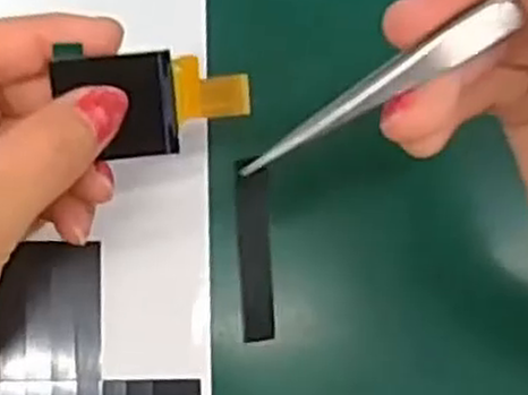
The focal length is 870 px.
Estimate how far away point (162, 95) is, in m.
0.231
